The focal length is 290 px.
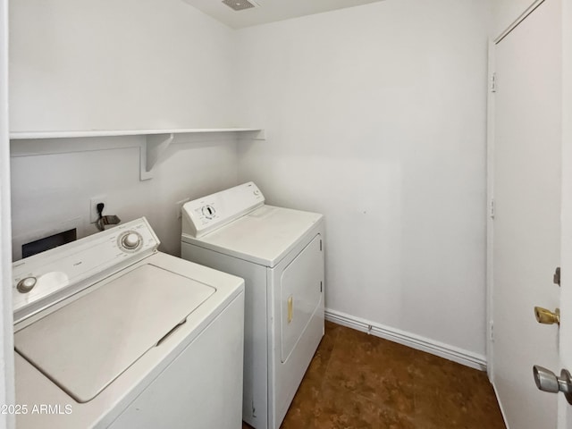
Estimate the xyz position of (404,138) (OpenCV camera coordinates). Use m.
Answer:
(0.79, -0.50, 1.94)

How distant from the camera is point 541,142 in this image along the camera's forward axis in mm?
1050

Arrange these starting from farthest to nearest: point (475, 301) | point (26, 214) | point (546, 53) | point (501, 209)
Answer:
point (475, 301)
point (501, 209)
point (26, 214)
point (546, 53)

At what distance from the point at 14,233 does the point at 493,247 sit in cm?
240

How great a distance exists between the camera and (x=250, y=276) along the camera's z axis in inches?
57.3

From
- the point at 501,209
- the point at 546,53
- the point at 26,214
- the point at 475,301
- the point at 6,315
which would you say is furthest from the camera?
the point at 475,301

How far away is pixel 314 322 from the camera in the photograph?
202cm

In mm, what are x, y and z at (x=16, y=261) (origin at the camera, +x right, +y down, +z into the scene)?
(-1032, 180, 1117)

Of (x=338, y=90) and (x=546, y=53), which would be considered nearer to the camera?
(x=546, y=53)

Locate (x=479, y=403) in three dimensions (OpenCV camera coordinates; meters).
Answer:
(1.12, 1.10, 1.69)

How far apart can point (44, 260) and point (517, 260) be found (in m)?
1.97

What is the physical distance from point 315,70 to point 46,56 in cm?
157

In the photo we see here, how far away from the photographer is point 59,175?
1.35m

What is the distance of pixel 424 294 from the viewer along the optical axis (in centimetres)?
207

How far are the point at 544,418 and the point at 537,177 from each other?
87 centimetres

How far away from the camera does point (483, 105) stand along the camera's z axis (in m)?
1.71

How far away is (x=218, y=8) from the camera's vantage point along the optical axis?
6.55 ft

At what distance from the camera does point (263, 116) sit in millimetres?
2404

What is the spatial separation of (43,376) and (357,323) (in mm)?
2001

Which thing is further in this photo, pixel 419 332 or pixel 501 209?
pixel 419 332

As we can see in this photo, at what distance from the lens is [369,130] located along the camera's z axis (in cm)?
204

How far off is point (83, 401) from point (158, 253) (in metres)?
0.86

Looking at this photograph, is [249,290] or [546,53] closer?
[546,53]
